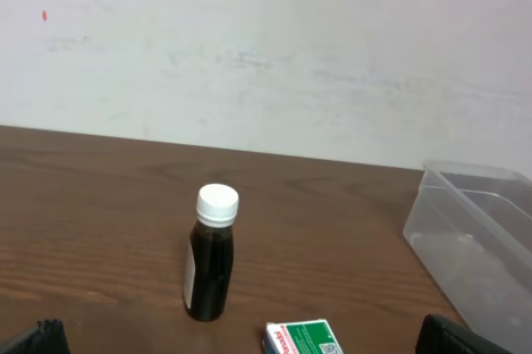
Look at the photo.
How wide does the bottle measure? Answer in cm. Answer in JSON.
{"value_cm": 3.5}
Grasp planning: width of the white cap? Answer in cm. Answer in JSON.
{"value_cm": 2.9}
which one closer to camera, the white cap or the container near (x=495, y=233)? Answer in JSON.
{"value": "white cap"}
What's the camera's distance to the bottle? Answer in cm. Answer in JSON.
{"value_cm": 27.7}
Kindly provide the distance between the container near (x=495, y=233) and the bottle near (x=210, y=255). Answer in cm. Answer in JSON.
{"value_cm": 24.7}
